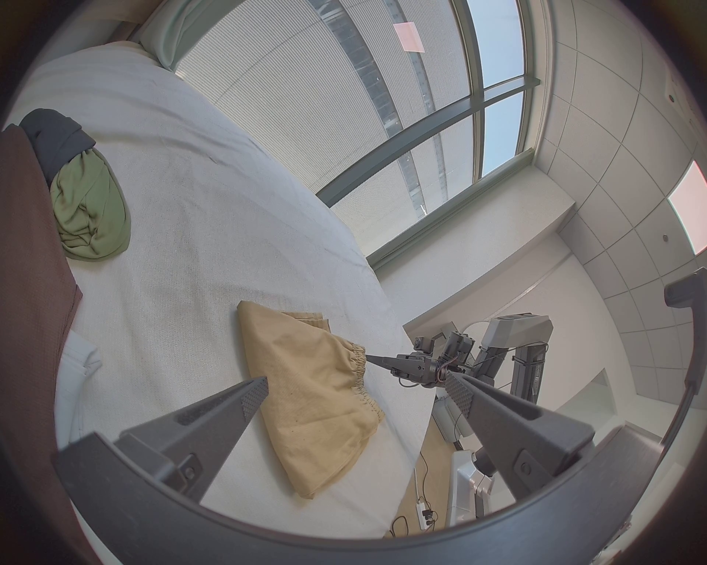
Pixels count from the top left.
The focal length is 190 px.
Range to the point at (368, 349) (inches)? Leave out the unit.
21.1
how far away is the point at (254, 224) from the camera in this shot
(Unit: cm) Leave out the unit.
39.1
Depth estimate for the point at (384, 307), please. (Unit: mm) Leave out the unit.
1052
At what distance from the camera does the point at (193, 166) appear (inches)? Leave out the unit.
11.1
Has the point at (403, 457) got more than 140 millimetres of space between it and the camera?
Yes.
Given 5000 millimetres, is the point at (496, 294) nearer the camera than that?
Yes.
